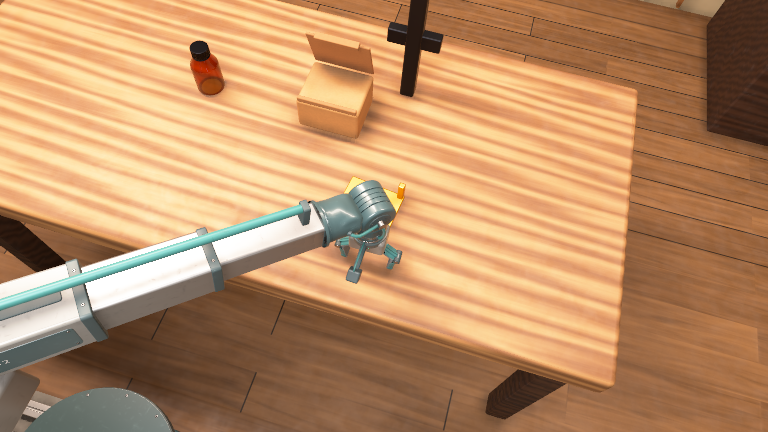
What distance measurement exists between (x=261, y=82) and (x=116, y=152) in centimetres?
38.0

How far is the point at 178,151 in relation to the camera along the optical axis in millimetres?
1264

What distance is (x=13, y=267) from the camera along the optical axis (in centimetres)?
190.2

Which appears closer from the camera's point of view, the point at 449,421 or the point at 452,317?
the point at 452,317

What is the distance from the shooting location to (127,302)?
0.767 m

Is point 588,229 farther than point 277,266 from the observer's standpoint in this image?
Yes

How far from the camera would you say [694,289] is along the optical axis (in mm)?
2000

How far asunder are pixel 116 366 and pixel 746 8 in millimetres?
2802

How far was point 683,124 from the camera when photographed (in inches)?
93.22

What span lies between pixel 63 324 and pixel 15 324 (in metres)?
0.057

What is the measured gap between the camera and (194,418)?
170.1cm

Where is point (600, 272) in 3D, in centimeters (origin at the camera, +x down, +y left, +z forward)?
(12.2, -46.6, 117.5)

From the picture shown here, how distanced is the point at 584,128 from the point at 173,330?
56.13 inches

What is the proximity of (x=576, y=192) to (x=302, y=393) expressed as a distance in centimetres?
106.3

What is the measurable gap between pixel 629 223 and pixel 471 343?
51.51 inches

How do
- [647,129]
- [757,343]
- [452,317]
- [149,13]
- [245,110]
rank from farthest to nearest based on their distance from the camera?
[647,129] > [757,343] > [149,13] > [245,110] > [452,317]

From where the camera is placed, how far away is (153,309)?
0.821 metres

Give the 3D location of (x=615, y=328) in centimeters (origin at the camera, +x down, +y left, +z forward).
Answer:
(23.0, -47.4, 111.7)

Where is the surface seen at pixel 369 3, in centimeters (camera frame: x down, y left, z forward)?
(-102.1, 7.0, 262.0)

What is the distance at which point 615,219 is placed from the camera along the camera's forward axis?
48.79 inches

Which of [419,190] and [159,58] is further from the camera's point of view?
[159,58]

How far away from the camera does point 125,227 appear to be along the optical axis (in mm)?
1165

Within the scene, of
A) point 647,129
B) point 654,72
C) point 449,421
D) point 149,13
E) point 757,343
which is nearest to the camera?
point 149,13
